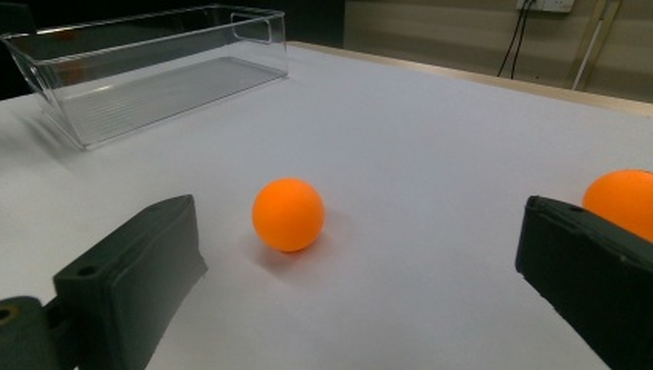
Measured across, the orange ball at (288, 207) comes to 0.038 metres.
